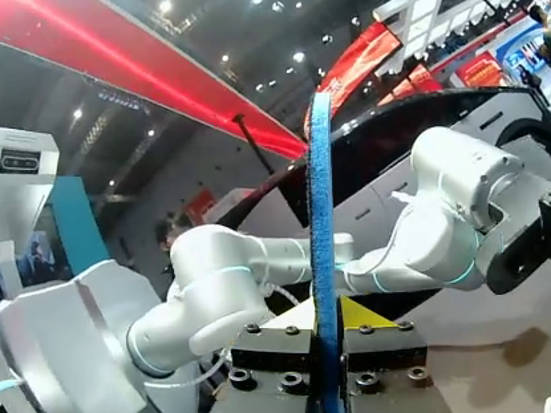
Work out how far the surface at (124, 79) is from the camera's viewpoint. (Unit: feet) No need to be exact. 14 ft
